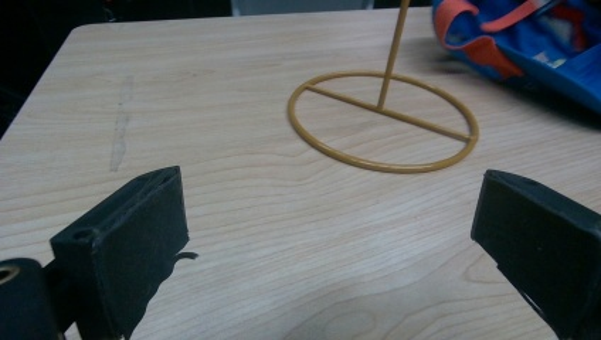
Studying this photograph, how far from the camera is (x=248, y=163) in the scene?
21.4cm

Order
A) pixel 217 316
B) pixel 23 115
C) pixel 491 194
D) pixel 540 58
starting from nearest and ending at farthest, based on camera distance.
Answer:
pixel 491 194 < pixel 217 316 < pixel 23 115 < pixel 540 58

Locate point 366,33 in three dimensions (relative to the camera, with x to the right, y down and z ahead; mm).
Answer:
(94, -197, 441)

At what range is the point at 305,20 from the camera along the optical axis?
0.476 meters

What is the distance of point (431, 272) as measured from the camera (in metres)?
0.154

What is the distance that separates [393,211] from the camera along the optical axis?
7.27 inches

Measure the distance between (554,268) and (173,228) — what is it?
91 millimetres

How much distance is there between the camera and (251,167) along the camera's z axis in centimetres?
21.1

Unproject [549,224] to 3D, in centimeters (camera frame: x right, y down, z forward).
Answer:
(5.5, 1.2, 6.8)

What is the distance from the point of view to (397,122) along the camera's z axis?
10.25 inches

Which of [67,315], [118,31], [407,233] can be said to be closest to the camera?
[67,315]

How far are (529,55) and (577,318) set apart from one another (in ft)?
1.123

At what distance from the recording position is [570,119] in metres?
0.277

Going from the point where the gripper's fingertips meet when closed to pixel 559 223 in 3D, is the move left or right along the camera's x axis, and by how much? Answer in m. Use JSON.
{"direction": "right", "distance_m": 0.046}

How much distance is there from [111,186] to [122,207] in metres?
0.150

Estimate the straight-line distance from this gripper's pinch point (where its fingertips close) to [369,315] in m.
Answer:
0.066

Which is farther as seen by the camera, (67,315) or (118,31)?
(118,31)

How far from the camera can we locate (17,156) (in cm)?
21.2

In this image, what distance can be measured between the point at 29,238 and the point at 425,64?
38.9cm

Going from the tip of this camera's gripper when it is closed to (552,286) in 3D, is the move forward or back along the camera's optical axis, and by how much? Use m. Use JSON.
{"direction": "back", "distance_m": 0.046}

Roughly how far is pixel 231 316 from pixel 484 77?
0.356 m

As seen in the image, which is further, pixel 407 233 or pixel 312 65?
pixel 312 65

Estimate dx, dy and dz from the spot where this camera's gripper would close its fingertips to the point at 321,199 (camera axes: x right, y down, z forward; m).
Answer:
(0.003, 0.010, 0.077)

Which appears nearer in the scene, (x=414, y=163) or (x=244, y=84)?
(x=414, y=163)

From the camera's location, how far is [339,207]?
0.609ft

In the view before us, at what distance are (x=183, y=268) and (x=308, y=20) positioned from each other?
436 millimetres

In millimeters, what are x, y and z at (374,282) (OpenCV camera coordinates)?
(36, 54, 149)
